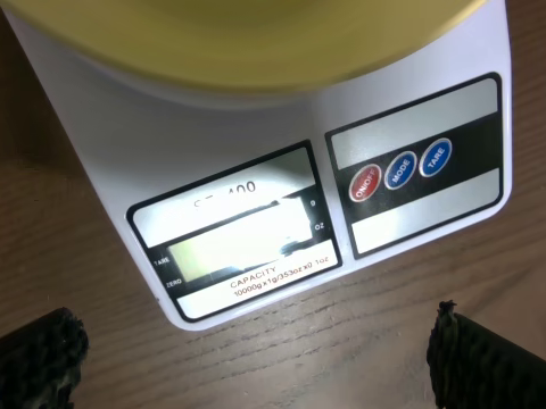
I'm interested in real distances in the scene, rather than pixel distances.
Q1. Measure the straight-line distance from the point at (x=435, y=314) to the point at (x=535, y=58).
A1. around 12.4 cm

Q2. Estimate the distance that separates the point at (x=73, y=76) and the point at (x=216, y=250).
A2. around 7.3 cm

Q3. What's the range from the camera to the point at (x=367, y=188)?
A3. around 14.1 cm

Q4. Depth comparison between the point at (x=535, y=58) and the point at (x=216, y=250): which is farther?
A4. the point at (x=535, y=58)

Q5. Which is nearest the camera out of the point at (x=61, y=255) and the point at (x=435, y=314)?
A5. the point at (x=61, y=255)

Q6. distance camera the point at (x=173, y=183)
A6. around 12.3 cm

